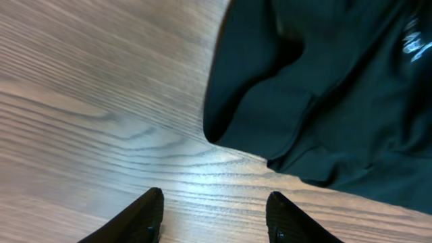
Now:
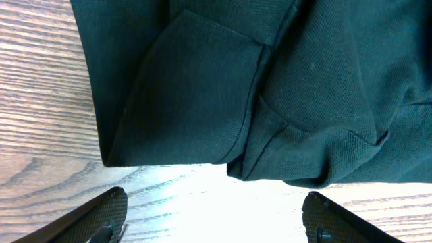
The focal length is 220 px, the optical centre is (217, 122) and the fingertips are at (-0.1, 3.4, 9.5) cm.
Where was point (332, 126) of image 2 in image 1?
[344, 152]
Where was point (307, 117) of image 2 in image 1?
[332, 144]
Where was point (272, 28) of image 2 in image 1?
[322, 88]
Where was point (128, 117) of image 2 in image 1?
[235, 119]
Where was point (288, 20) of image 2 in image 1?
[333, 87]
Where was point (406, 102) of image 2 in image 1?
[388, 149]
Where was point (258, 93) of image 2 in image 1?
[305, 122]
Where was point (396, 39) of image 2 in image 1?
[390, 111]
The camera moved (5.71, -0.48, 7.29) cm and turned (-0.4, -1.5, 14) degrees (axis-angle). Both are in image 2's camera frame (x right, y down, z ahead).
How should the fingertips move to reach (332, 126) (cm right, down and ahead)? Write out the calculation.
In image 1: (344, 152)
Lens distortion: small, but the point shifts too little to triangulate reliably
Estimated depth ≈ 9.8 cm
Right of the camera = (x - centre x) · depth / focal length = (332 - 217) · 9.8 / 220 = 5.1 cm
Down from the camera = (y - centre y) · depth / focal length = (126 - 122) · 9.8 / 220 = 0.2 cm
From the fingertips = (right, down, depth) - fingertips = (5.1, 0.2, 9.8) - (-0.1, 3.4, 9.5) = (5.2, -3.2, 0.3) cm
Would the fingertips close on that exact spot? no
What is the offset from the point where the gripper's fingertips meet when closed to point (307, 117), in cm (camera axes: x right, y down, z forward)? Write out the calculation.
In image 1: (332, 144)
Lens distortion: small
Corrected for the turn = (332, 144) rotated by (0.4, 1.5, -14) degrees = (341, 113)
Parallax in x = 341 - 307 = 34 px
Pixels from centre = 341 - 217 = 124 px
Depth = (focal length · move right - pixels from centre · move ahead) / parallax = (220 · 5.71 - 124 · 7.29) / 34 = (1256.2 - 903.96) / 34 = 352.24 / 34 = 10.4 cm
Right of the camera = (x - centre x) · depth / focal length = (307 - 217) · 10.4 / 220 = 4.3 cm
Down from the camera = (y - centre y) · depth / focal length = (117 - 122) · 10.4 / 220 = -0.2 cm
From the fingertips = (right, down, depth) - fingertips = (4.3, -0.2, 10.4) - (-0.1, 3.4, 9.5) = (4.4, -3.6, 0.9) cm
Would the fingertips close on that exact spot? no
